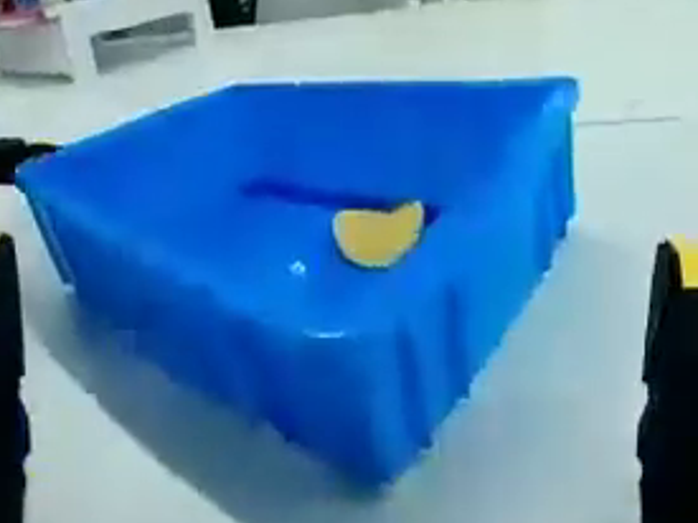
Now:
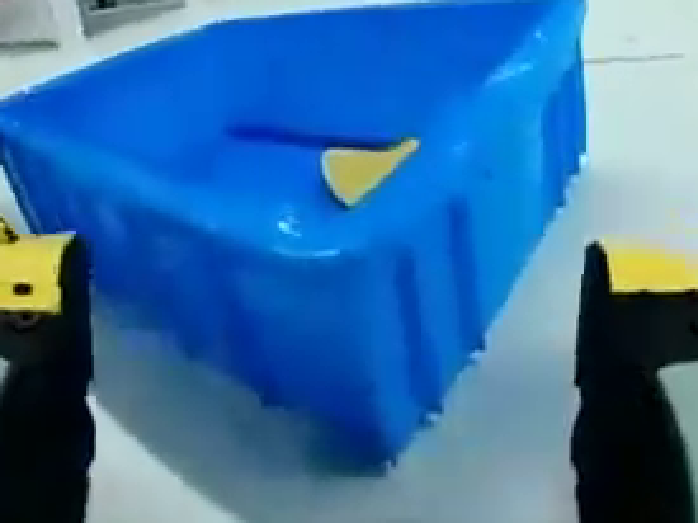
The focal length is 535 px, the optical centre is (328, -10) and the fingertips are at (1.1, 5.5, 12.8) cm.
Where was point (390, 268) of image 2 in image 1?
[391, 339]
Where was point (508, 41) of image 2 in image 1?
[510, 125]
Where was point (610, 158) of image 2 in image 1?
[602, 219]
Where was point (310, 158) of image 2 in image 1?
[322, 219]
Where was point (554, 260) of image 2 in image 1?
[540, 315]
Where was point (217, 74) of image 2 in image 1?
[229, 139]
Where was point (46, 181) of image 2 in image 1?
[73, 244]
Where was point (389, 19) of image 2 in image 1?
[396, 93]
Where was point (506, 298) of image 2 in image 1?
[494, 351]
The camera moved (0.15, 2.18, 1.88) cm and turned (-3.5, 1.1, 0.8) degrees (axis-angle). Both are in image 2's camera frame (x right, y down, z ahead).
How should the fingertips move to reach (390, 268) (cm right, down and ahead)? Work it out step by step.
Match in image 1: (391, 339)
Lens distortion: too large to triangulate
Depth by eye ≈ 8.3 cm
Right of the camera ≈ 1.1 cm
Down from the camera ≈ 4.8 cm
From the fingertips = (right, down, depth) - fingertips = (1.1, 4.8, 8.3) - (1.1, 5.5, 12.8) = (0.0, -0.7, -4.5) cm
Between the fingers? maybe
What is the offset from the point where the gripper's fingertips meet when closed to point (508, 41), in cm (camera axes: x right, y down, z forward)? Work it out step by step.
Match in image 1: (510, 125)
Lens distortion: too large to triangulate
Depth by eye ≈ 21.0 cm
Right of the camera ≈ 7.4 cm
Down from the camera ≈ 2.1 cm
From the fingertips = (right, down, depth) - fingertips = (7.4, 2.1, 21.0) - (1.1, 5.5, 12.8) = (6.3, -3.4, 8.2) cm
Between the fingers? no
